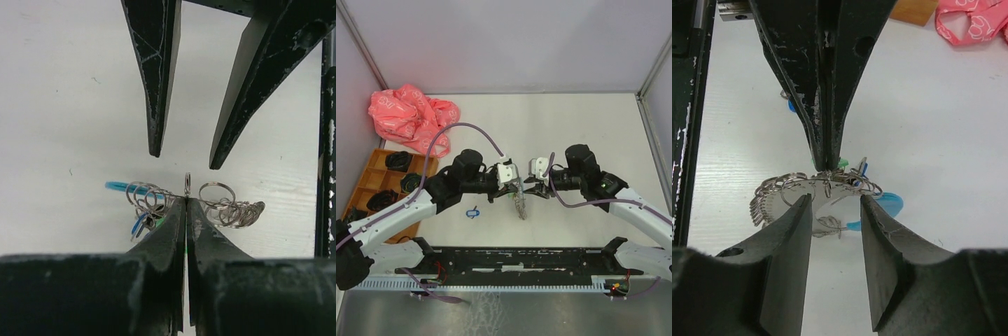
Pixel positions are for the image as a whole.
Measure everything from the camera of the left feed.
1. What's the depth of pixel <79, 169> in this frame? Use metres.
0.363 m
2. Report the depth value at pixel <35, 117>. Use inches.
15.5 in
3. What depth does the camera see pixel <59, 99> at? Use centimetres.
39.6 cm
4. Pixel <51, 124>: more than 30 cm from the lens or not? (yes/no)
yes
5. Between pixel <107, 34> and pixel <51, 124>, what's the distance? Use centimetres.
15.9 cm
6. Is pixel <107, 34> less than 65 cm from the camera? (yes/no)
yes
